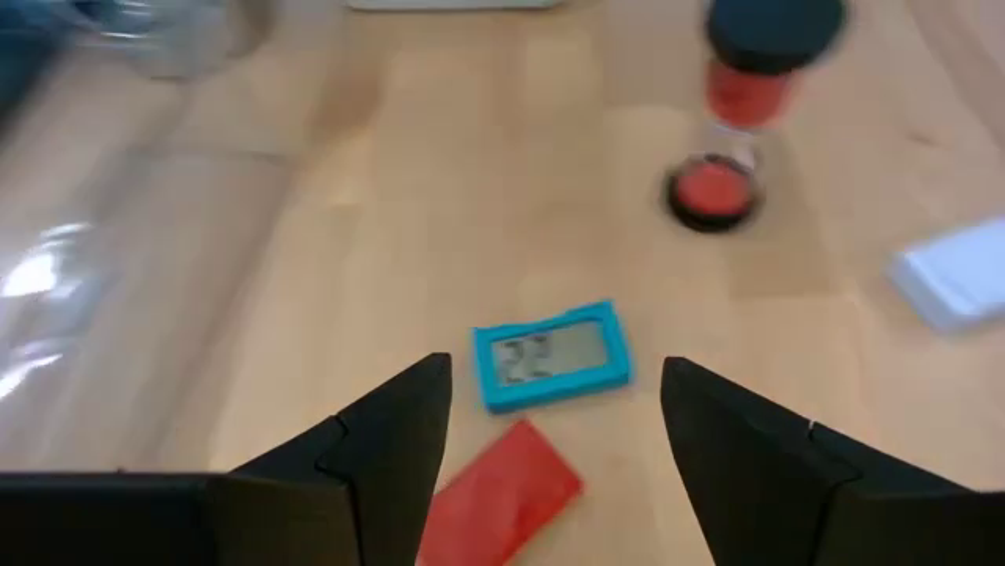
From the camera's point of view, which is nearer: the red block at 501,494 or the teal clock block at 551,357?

The red block, I think.

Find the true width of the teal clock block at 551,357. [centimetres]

I'd estimate 3.4 centimetres.

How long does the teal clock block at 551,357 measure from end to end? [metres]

It measures roughly 0.063 metres.

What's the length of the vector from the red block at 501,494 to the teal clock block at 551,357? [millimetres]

About 58 millimetres, straight-line.

